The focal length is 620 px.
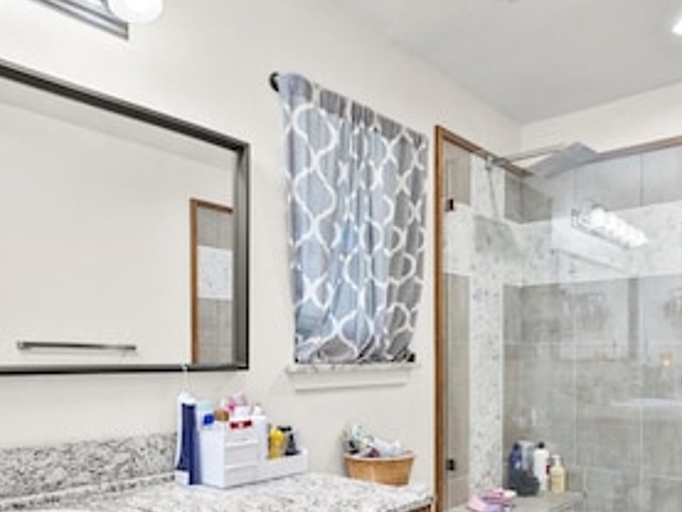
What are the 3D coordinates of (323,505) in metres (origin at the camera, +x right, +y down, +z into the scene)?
(-0.04, 0.54, 1.26)

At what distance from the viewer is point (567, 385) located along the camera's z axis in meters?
2.75

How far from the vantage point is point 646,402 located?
2.53m

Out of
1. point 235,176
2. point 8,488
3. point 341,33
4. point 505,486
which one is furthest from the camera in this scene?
point 505,486

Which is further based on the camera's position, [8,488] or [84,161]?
[84,161]

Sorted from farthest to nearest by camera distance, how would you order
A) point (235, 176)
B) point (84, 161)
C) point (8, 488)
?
point (235, 176) → point (84, 161) → point (8, 488)

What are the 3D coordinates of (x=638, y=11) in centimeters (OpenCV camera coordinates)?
(101, -80, 225)

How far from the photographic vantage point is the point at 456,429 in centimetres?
251

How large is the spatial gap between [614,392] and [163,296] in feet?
6.57

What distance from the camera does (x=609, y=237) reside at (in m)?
2.76

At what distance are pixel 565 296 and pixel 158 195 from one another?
1939 millimetres

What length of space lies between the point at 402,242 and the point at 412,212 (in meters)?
0.14

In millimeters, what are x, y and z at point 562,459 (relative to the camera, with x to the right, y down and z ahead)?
(1021, 944, 2699)

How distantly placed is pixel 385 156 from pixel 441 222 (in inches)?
17.5

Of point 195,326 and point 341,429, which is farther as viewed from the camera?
point 341,429

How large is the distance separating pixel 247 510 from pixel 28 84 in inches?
40.6

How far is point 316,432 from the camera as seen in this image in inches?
75.3

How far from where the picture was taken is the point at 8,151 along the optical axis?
4.54 feet

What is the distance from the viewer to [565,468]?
2.69 meters

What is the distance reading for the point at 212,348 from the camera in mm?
1661

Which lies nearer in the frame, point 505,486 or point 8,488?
point 8,488

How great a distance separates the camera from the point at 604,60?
259cm

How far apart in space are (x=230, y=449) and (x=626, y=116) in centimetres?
242
